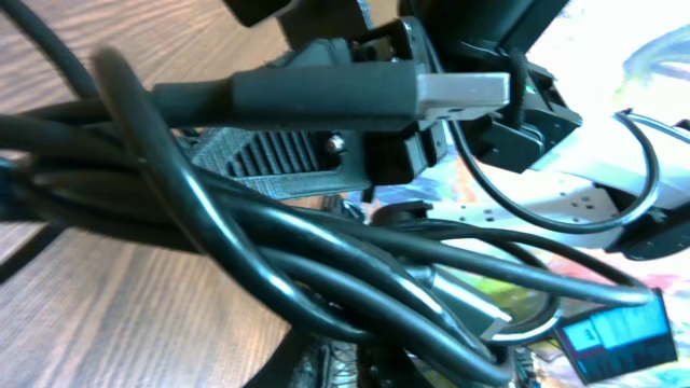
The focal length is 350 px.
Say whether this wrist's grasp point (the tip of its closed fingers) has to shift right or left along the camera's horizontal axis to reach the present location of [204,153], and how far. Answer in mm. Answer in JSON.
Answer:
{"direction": "left", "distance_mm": 46}

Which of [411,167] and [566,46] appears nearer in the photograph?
[411,167]

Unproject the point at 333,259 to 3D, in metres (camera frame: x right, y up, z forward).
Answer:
(-0.002, -0.013, 0.069)

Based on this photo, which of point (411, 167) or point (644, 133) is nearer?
point (411, 167)

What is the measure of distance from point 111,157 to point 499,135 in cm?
20.0

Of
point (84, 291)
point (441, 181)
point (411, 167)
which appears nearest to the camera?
point (411, 167)

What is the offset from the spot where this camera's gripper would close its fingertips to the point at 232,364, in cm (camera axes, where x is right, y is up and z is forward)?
(-10.4, -12.4, 22.7)

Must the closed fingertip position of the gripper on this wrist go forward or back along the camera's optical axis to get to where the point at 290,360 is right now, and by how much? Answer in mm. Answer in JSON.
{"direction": "back", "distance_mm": 32}

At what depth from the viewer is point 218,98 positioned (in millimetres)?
79

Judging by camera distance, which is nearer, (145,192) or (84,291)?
(145,192)

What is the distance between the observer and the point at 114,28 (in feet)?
1.157

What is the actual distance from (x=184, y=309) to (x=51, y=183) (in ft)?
0.873

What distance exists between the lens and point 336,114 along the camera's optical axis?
0.082m

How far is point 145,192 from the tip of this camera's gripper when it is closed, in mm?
58

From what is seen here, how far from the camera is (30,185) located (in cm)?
7.4

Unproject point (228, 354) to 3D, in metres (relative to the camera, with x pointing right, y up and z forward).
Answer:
(-0.110, -0.148, 0.323)

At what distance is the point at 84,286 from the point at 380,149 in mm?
240

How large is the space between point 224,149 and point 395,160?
0.069m

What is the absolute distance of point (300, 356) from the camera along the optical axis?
6.5 cm

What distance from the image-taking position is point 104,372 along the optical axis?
239 mm

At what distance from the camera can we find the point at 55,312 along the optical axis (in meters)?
0.230

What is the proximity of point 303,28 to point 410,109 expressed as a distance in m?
0.114

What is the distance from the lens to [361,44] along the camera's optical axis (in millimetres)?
153

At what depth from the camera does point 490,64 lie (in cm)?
19.1

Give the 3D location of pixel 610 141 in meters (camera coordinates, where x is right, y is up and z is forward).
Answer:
(0.202, 0.041, 0.265)

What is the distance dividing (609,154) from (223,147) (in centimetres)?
28.8

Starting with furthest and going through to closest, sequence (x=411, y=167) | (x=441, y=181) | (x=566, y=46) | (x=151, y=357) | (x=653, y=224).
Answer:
(x=441, y=181), (x=566, y=46), (x=653, y=224), (x=151, y=357), (x=411, y=167)
